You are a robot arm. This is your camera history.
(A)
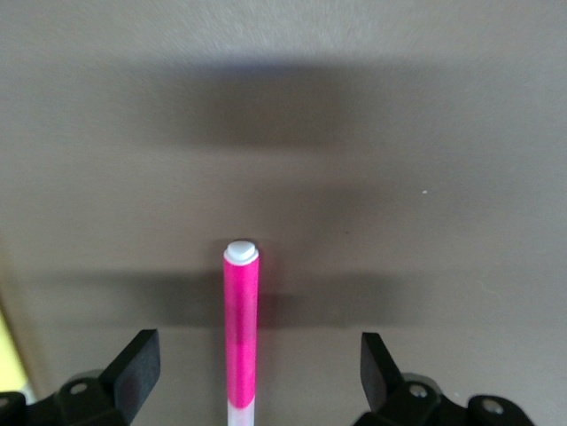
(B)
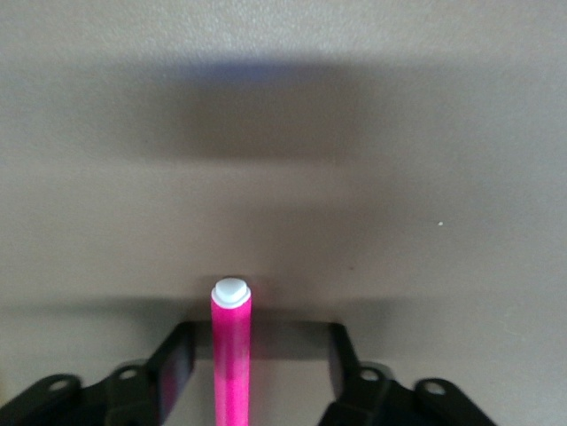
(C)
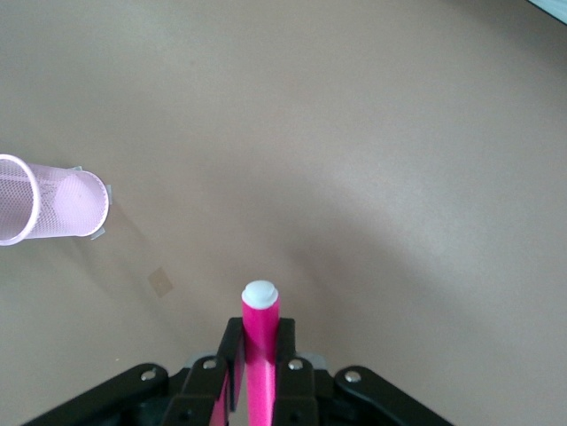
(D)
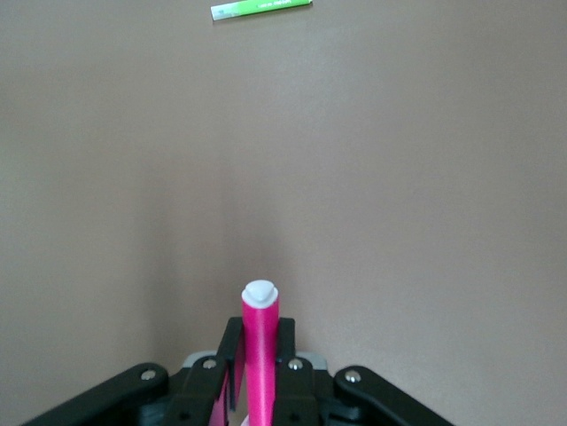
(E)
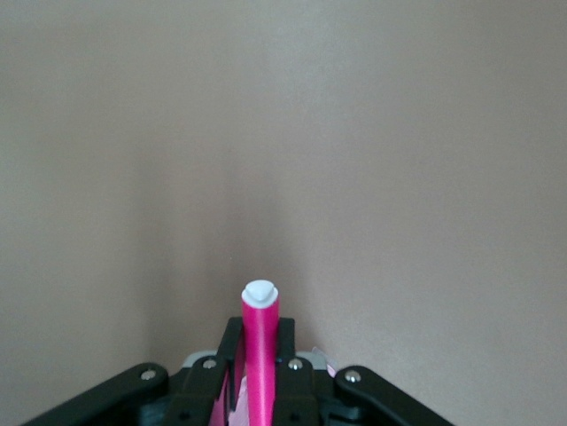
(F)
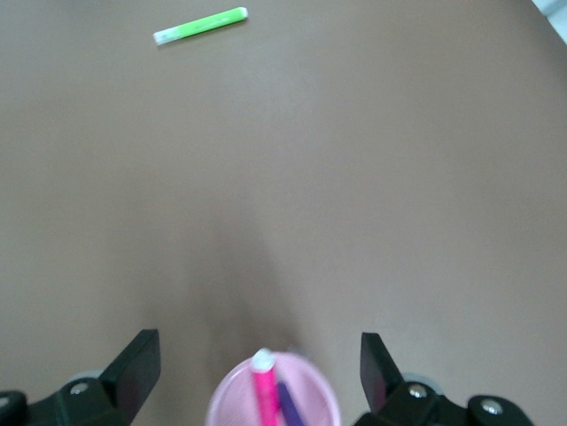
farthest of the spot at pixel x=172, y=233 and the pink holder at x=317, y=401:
The spot at pixel x=172, y=233.
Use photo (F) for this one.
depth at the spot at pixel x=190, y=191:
398 mm.
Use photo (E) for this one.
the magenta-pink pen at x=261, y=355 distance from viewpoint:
143 mm.
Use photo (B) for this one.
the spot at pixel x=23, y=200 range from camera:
127 mm.
